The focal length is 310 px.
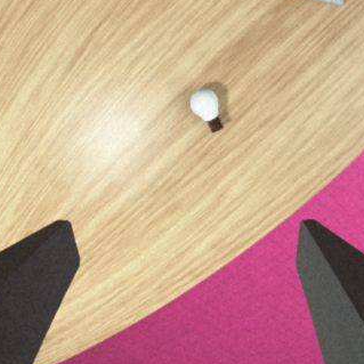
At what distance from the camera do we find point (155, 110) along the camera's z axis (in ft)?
1.000

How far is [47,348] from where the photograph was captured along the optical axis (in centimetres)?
52.0

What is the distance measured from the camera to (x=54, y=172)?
0.351m

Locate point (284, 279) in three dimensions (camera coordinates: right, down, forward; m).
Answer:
(0.467, 0.470, 1.349)

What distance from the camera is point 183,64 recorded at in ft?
0.928

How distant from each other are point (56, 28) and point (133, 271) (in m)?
0.308

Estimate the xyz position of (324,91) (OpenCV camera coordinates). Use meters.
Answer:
(0.143, -0.088, 0.275)

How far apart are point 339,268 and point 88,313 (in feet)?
1.554

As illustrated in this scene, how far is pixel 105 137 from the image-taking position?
1.063ft

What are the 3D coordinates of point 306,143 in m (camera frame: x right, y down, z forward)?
(0.129, -0.038, 0.299)

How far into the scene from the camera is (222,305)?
4.770 feet

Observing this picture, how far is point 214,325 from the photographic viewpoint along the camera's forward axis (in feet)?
5.007

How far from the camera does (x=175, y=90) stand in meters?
0.294

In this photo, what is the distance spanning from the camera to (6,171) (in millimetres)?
362
